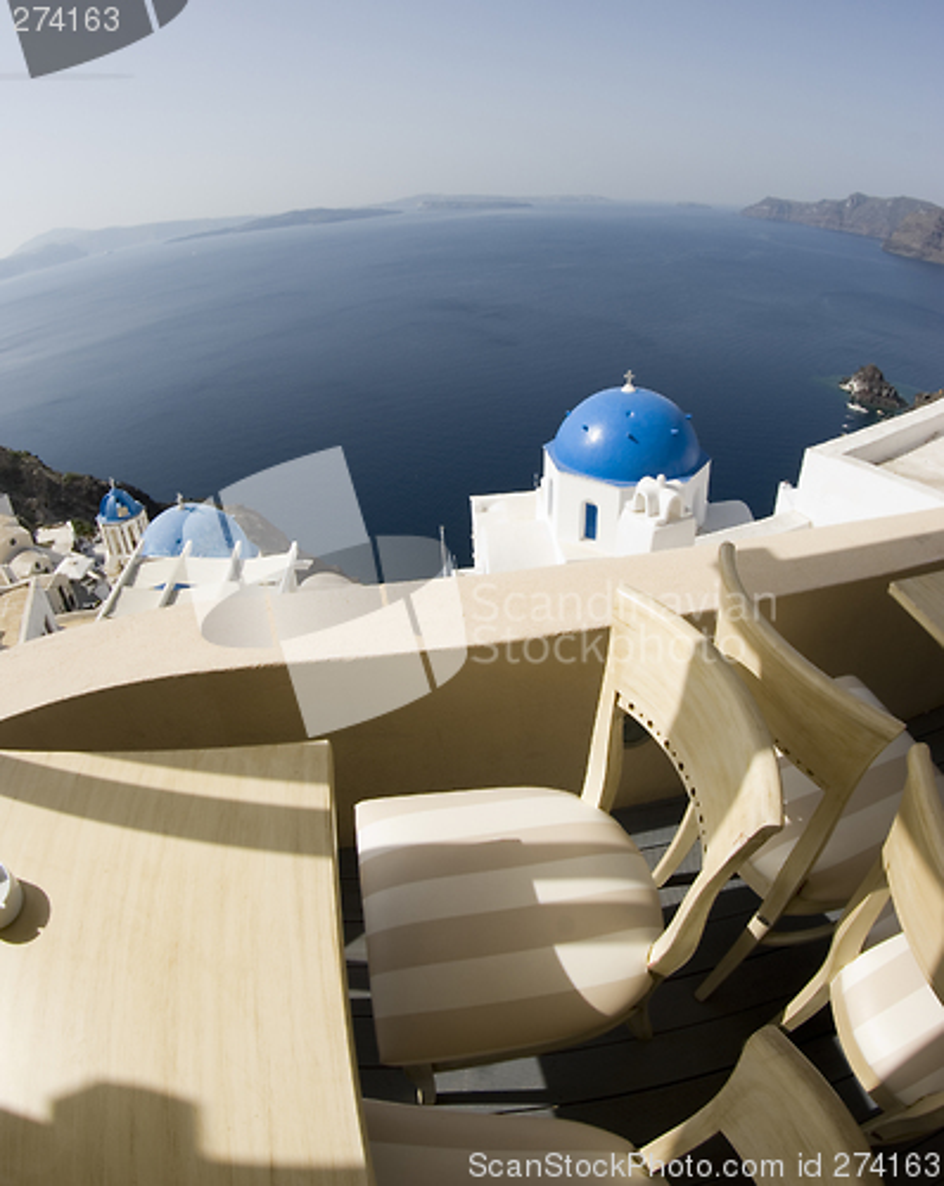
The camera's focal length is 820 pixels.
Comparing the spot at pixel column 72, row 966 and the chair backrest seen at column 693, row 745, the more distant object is the chair backrest seen at column 693, row 745.
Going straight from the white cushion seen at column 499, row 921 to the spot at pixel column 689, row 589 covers 0.57 metres.
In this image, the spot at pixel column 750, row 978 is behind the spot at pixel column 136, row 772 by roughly 0.18 metres.
